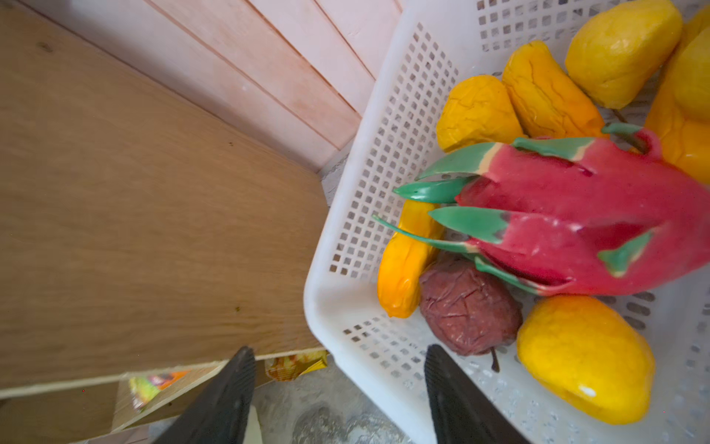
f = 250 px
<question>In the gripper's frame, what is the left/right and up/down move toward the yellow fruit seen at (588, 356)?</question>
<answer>The gripper should go 13.7 centimetres right and 3.6 centimetres down.</answer>
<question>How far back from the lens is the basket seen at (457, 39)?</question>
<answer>Around 27.8 centimetres.</answer>
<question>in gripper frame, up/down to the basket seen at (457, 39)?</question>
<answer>Nudge it 13.0 centimetres up.</answer>
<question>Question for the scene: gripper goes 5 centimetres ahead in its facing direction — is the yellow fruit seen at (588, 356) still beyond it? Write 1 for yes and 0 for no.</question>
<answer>0</answer>
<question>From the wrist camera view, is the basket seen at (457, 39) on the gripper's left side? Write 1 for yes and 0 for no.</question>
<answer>0</answer>
